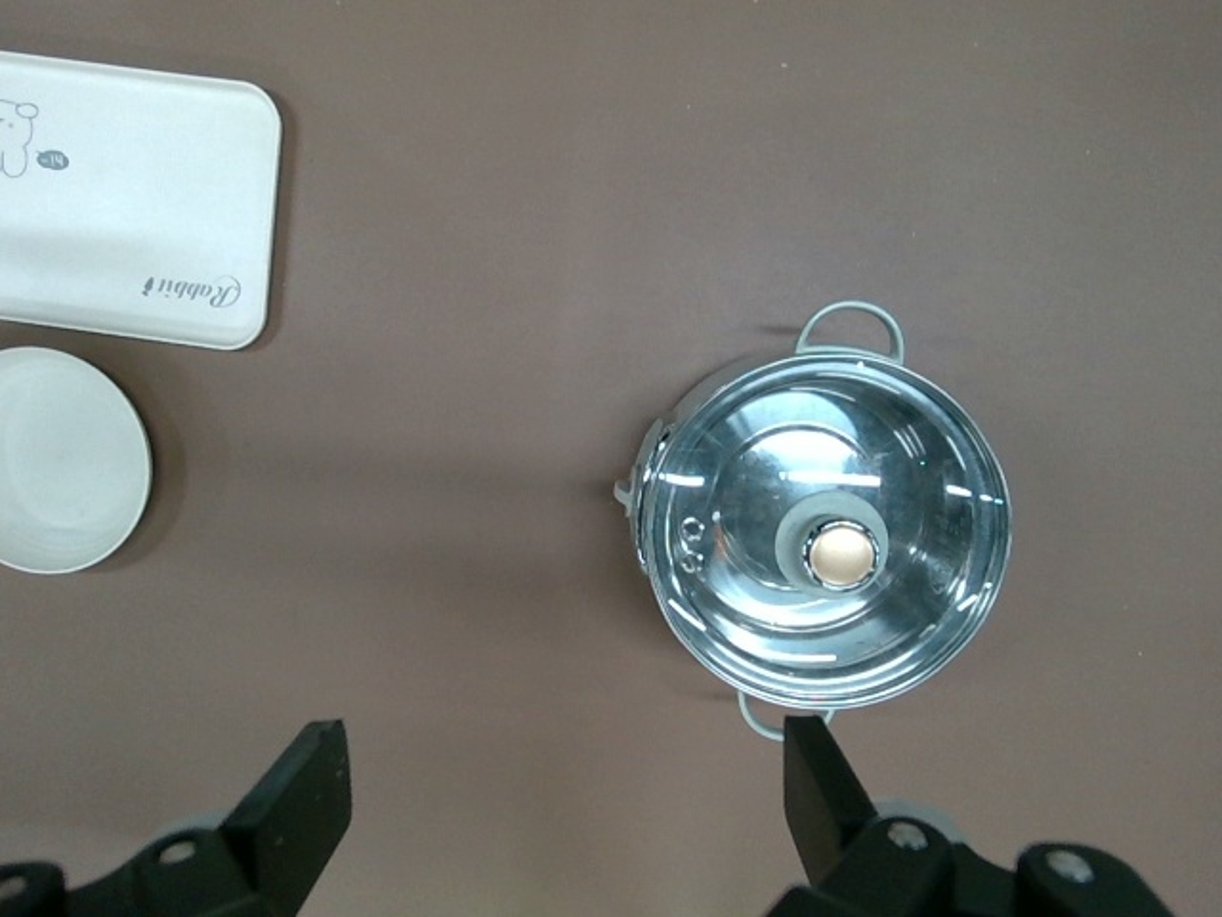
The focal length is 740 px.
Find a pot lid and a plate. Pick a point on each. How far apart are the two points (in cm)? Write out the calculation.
Pot lid: pixel (825, 505), depth ≈ 45.3 cm
Plate: pixel (73, 444), depth ≈ 65.3 cm
Difference across the image ≈ 61.4 cm
Depth difference = 65.3 − 45.3 = 20.0 cm
Straight-line distance = √(difference across the image² + depth difference²) = √(61.4² + 20.0²) = 64.6 cm
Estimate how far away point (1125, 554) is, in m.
0.607
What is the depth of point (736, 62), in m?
0.585
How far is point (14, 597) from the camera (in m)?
0.680
